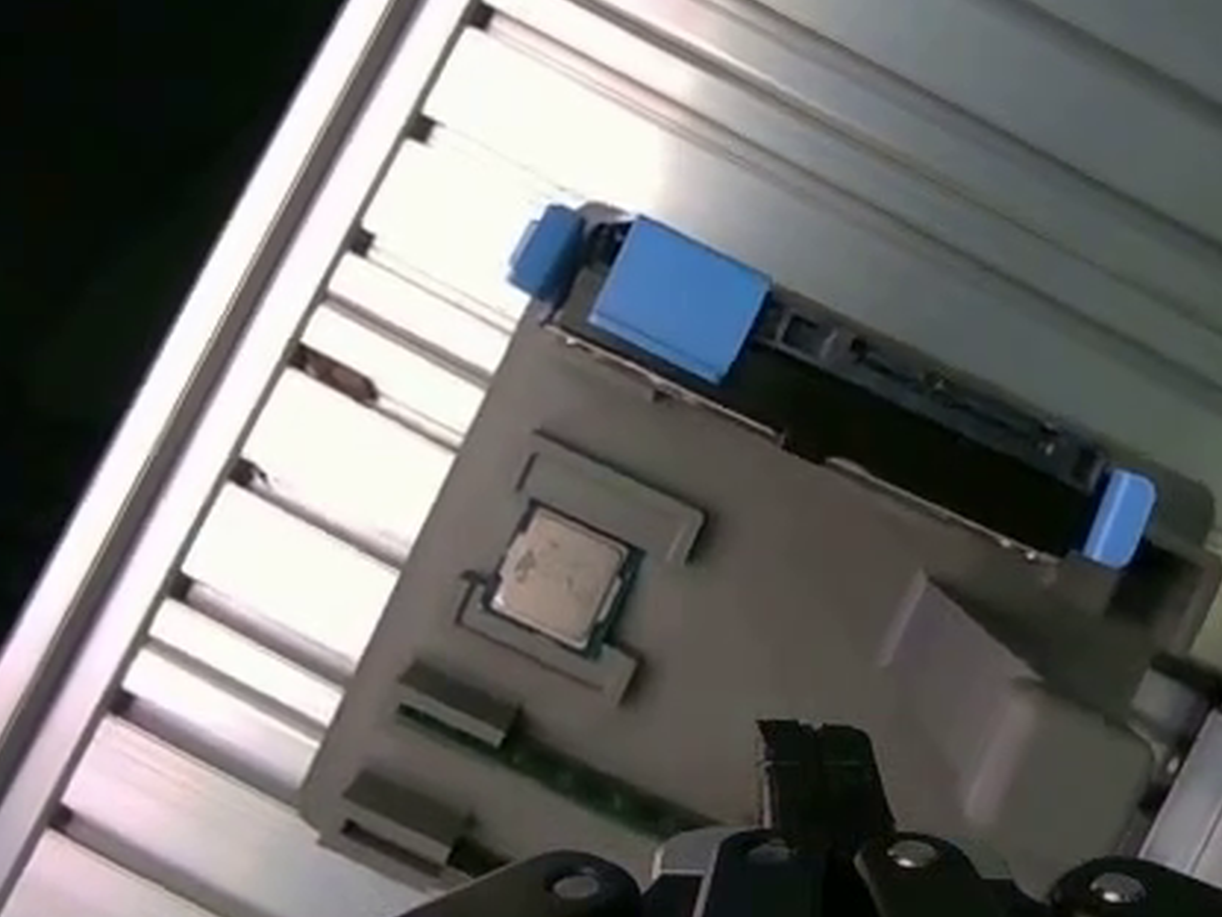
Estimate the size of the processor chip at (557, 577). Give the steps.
Physical size ≈ 3.5 cm
Edges: (505, 553), (614, 604)
Size in the image = √((614 − 505)² + (604 − 553)²) = 120 px
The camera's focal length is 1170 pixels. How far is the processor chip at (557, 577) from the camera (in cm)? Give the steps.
Distance from the camera = focal length × physical size ÷ size in the image = 1170 × 3.5 ÷ 120 = 34.1 cm
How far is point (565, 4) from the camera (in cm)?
36.3
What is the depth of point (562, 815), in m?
0.35
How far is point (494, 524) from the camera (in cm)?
34.7
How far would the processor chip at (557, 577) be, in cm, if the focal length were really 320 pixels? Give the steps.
Distance from the camera = focal length × physical size ÷ size in the image = 320 × 3.5 ÷ 120 = 9.3 cm
